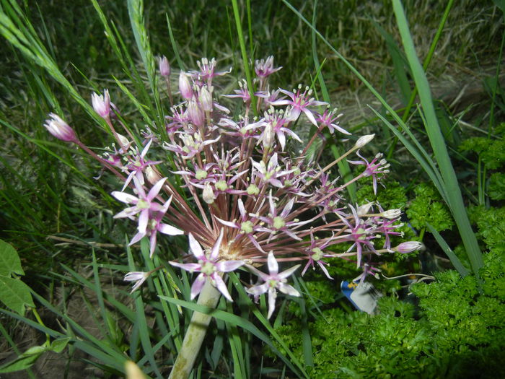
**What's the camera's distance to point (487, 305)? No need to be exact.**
25 cm

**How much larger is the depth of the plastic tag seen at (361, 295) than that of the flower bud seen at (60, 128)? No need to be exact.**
6 cm

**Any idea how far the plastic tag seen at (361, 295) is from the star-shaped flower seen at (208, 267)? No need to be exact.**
11 cm

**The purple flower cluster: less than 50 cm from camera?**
Yes

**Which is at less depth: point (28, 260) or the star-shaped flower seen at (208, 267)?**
The star-shaped flower seen at (208, 267)

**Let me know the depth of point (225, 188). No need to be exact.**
24 cm

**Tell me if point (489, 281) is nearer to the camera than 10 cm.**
No

